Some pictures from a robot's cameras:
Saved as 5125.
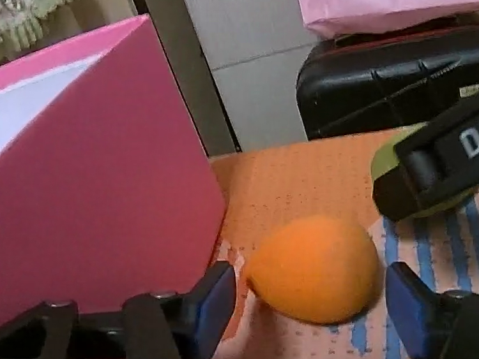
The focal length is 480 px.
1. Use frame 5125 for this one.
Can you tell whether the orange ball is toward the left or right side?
right
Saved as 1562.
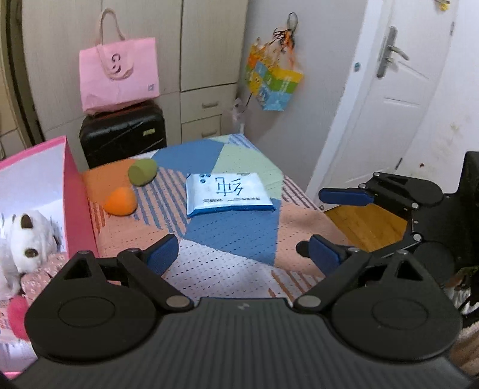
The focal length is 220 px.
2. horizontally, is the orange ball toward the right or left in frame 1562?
left
